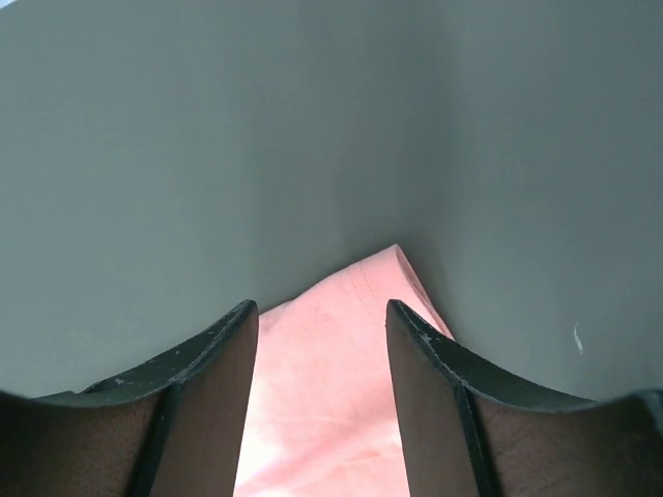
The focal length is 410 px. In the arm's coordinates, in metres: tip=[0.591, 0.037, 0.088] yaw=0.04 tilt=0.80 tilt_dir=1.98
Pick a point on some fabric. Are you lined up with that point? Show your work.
Fabric: at (321, 432)
Where the gripper would land if lowered straight down: (360, 279)
Error right in the image: about -0.024 m
Error up in the image: about -0.092 m
Image right, in the arm's axes = (cos(yaw), sin(yaw)) = (cos(0.04), sin(0.04)) = (0.999, 0.040)
Image up, in the arm's axes = (-sin(yaw), cos(yaw)) = (-0.040, 0.999)
Move = error right * image right + error up * image up = -0.024 * (0.999, 0.040) + (-0.092) * (-0.040, 0.999) = (-0.020, -0.093) m
Goal = tip + move = (0.591, 0.037) + (-0.020, -0.093) = (0.571, -0.056) m
Length of the move = sqrt((-0.020)^2 + (-0.093)^2) = 0.095 m
Lined up (within 0.02 m)? 0.095 >= 0.02, so no
